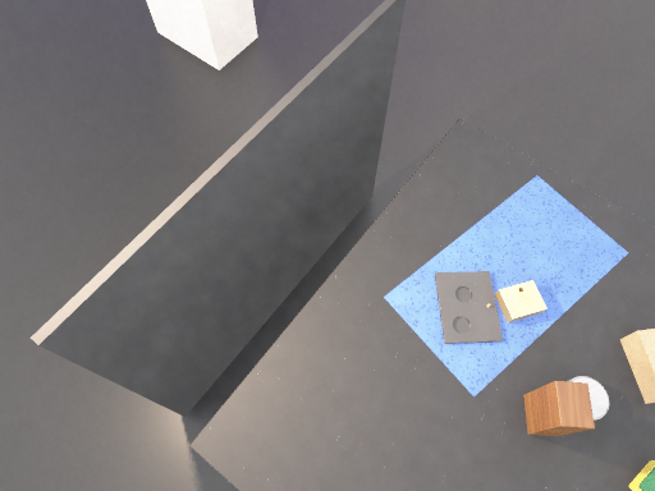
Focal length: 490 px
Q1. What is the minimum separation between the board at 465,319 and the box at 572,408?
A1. 11 cm.

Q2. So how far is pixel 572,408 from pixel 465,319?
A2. 28 cm.

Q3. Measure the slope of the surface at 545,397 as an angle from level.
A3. 90 deg.

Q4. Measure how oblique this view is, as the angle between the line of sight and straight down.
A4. 26 deg.

